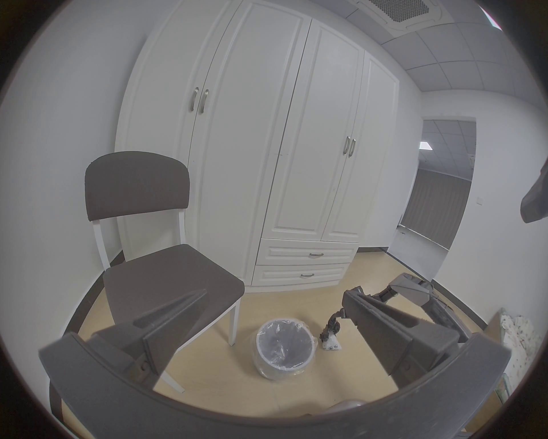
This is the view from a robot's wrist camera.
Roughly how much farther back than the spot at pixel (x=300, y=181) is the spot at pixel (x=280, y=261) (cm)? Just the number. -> 15.7
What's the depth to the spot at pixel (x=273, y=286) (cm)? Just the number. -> 98.3
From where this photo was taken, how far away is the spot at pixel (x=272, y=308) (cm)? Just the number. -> 87.4
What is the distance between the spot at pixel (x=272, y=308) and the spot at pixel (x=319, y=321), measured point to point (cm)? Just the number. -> 32.4
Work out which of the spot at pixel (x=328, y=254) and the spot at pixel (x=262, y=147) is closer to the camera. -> spot at pixel (x=262, y=147)
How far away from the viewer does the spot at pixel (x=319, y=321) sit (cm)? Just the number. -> 82.3
